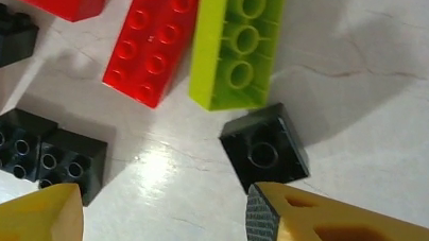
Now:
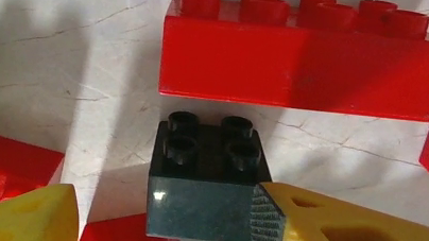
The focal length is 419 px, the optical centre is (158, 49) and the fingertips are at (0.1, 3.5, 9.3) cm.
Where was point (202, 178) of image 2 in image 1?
out of view
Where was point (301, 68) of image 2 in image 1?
out of view
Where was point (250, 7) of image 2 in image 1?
out of view
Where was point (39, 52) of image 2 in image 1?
out of view
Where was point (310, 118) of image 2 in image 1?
[66, 28]
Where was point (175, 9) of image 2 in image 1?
out of view
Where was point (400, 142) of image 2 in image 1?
[107, 57]
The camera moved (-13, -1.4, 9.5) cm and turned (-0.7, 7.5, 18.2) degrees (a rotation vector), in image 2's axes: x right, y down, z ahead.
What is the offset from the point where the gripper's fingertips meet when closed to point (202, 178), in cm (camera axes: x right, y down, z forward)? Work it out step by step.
Same point in image 1: out of view, so can't triangulate
Depth ≈ 10.4 cm
Right of the camera = (x − centre x) × depth / focal length = (202 − 158) × 10.4 / 419 = 1.1 cm
Down from the camera = (y − centre y) × depth / focal length = (178 − 49) × 10.4 / 419 = 3.2 cm
Offset = (right, down, depth) − fingertips = (1.1, 3.2, 10.4) − (0.1, 3.5, 9.3) = (1.0, -0.3, 1.1) cm
Is that point where the fingertips would close? maybe
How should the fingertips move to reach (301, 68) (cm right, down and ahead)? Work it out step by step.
Same point in image 1: out of view, so can't triangulate
Depth ≈ 9.4 cm
Right of the camera = (x − centre x) × depth / focal length = (301 − 158) × 9.4 / 419 = 3.2 cm
Down from the camera = (y − centre y) × depth / focal length = (68 − 49) × 9.4 / 419 = 0.4 cm
Offset = (right, down, depth) − fingertips = (3.2, 0.4, 9.4) − (0.1, 3.5, 9.3) = (3.1, -3.1, 0.1) cm
Is that point where the fingertips would close? no
